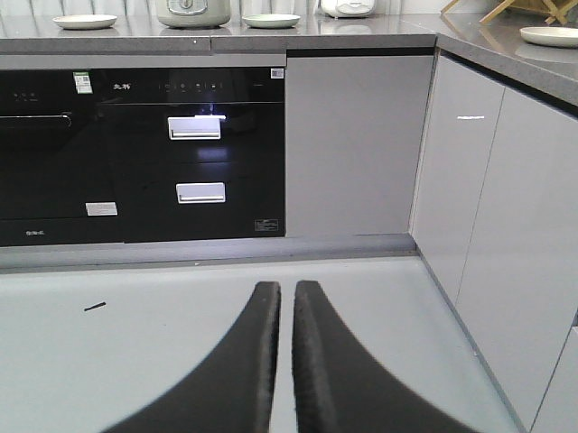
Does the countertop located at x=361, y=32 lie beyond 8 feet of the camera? Nope.
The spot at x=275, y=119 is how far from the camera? Around 4.8 feet.
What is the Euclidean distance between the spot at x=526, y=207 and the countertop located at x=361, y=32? Around 2.4 feet.
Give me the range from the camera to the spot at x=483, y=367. Around 4.0 feet.
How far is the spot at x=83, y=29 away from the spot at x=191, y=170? Around 1.8 feet.
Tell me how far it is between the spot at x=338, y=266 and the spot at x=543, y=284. Around 2.9 feet.
